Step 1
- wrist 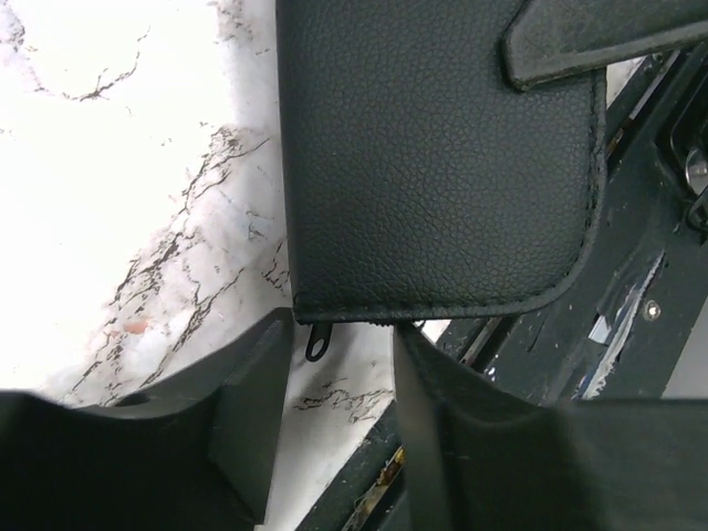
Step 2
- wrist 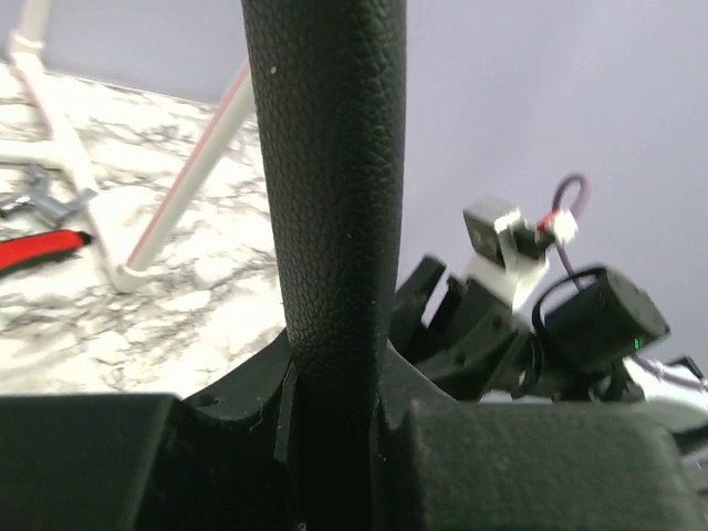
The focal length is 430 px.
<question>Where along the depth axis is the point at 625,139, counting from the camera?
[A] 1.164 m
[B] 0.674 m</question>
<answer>B</answer>
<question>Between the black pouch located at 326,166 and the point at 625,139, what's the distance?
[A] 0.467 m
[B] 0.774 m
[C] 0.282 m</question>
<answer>B</answer>
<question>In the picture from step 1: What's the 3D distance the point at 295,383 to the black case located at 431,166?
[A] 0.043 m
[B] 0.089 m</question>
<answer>B</answer>
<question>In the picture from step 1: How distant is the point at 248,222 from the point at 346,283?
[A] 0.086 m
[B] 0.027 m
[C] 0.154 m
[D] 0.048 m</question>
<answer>D</answer>
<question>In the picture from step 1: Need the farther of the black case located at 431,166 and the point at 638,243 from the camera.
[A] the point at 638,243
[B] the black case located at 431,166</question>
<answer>A</answer>
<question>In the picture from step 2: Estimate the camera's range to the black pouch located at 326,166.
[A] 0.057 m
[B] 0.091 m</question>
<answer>A</answer>
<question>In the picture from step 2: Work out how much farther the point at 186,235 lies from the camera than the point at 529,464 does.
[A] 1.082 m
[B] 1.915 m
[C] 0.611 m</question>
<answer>C</answer>
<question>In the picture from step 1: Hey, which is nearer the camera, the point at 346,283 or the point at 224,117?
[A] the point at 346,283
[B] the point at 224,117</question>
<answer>A</answer>
